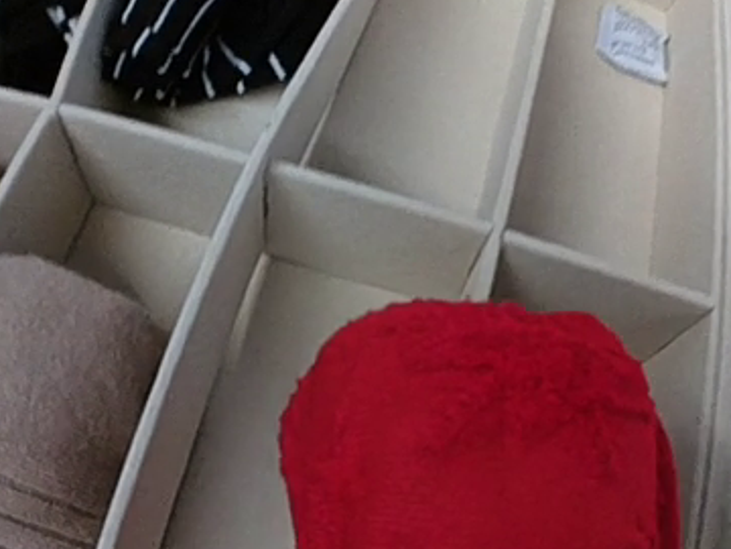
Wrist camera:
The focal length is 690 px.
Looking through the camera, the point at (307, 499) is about 8.0 cm away.
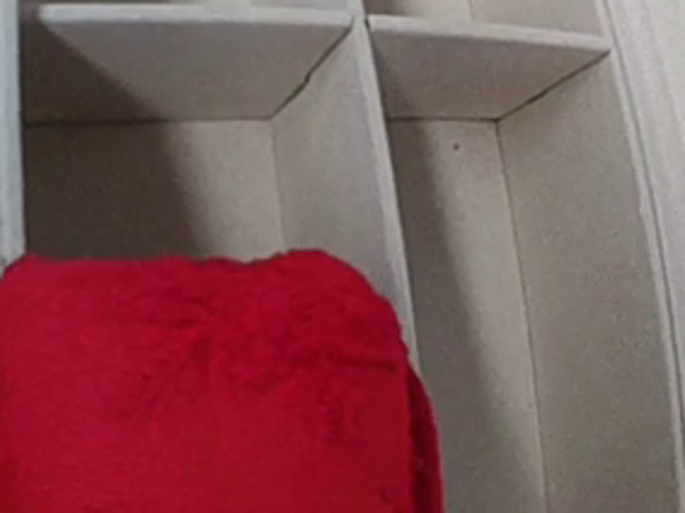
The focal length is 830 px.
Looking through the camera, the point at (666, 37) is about 16.4 cm away.
